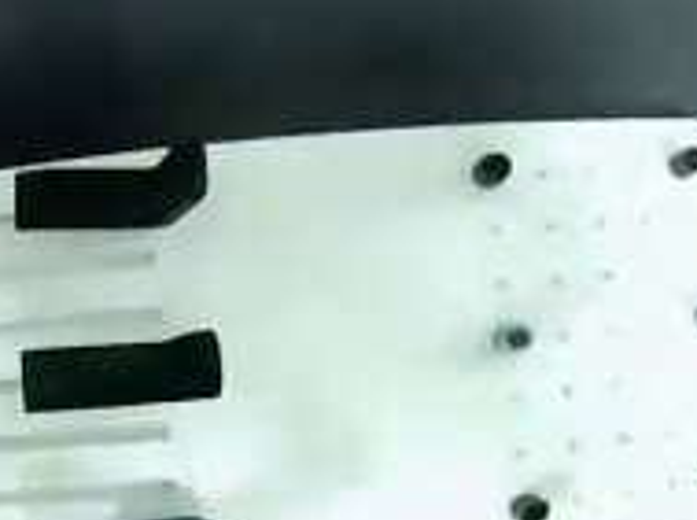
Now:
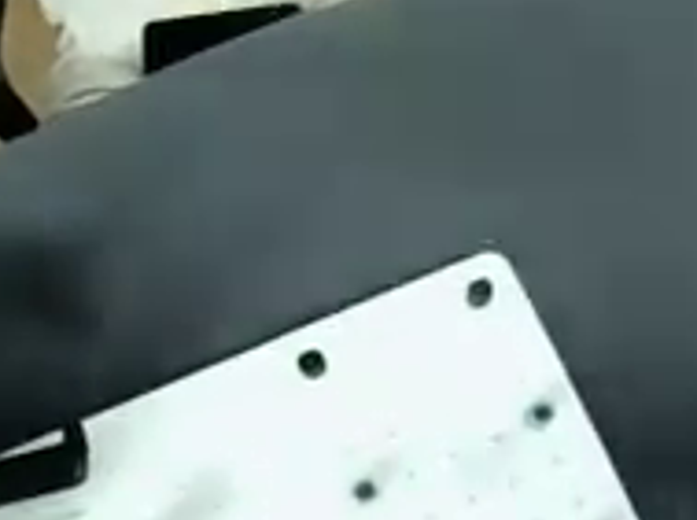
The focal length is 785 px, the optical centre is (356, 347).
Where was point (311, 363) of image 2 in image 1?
[493, 168]
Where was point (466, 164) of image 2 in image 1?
[694, 18]
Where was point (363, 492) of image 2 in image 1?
[506, 338]
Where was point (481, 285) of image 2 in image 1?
[692, 154]
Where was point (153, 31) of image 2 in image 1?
out of view
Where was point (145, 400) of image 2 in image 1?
[278, 145]
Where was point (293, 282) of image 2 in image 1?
[482, 68]
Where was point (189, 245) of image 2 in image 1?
out of view
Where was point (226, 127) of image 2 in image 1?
out of view
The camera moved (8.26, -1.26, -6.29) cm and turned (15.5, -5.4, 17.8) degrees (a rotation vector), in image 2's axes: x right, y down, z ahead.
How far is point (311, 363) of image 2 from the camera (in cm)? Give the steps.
Match in image 1: (493, 168)
Lens distortion: small
Without the rotation = (493, 168) rotated by (-15.5, 5.4, -17.8) degrees = (536, 335)
Parallax in x = 536 - 311 = 225 px
Pixels from centre = 536 - 356 = 180 px
Depth = (focal length * move right - pixels from centre * move ahead) / parallax = (785 * 8.26 - 180 * (-6.29)) / 225 = (6484.1 - (-1132.2)) / 225 = 7616.3 / 225 = 33.9 cm
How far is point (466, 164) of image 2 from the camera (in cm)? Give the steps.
Match in image 1: (694, 18)
Lens distortion: too large to triangulate
Depth: about 38.0 cm
